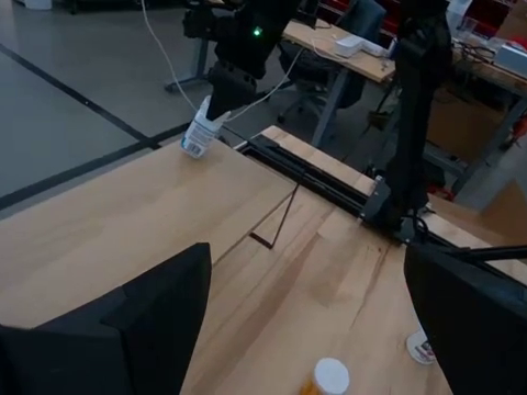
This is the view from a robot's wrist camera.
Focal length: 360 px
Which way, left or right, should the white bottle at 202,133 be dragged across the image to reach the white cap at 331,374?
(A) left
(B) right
B
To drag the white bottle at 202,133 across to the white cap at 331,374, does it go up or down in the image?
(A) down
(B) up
A
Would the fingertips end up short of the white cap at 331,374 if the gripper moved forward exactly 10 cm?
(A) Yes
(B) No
A
